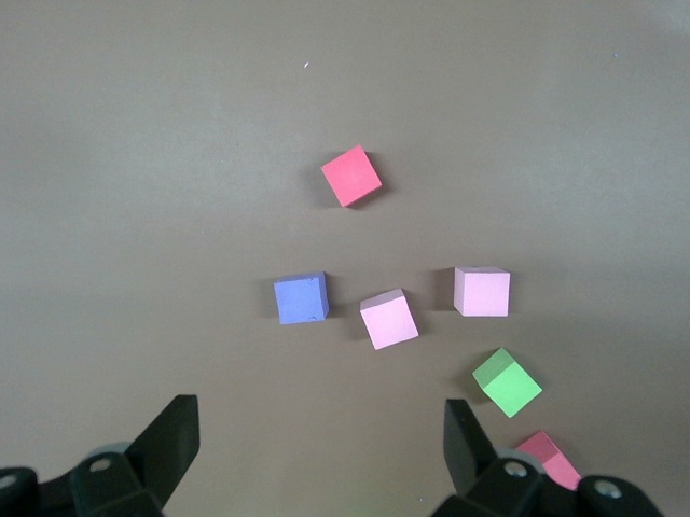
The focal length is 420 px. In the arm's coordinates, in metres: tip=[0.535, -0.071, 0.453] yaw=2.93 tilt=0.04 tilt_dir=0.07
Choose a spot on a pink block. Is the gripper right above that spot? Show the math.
Pink block: at (389, 322)
Going straight down, the gripper lands at: (355, 274)
Gap right in the image ~ 0.048 m
Gap up in the image ~ -0.060 m
Image right, in the arm's axes = (cos(yaw), sin(yaw)) = (cos(2.93), sin(2.93)) = (-0.978, 0.210)
Image up, in the arm's axes = (-sin(yaw), cos(yaw)) = (-0.210, -0.978)
Move = gap right * image right + gap up * image up = 0.048 * (-0.978, 0.210) + (-0.060) * (-0.210, -0.978) = (-0.034, 0.069) m
Target = tip + move = (0.535, -0.071) + (-0.034, 0.069) = (0.501, -0.002) m
Distance to move = sqrt((-0.034)**2 + 0.069**2) = 0.077 m
Lined up (within 0.02 m)? 0.077 >= 0.02, so no
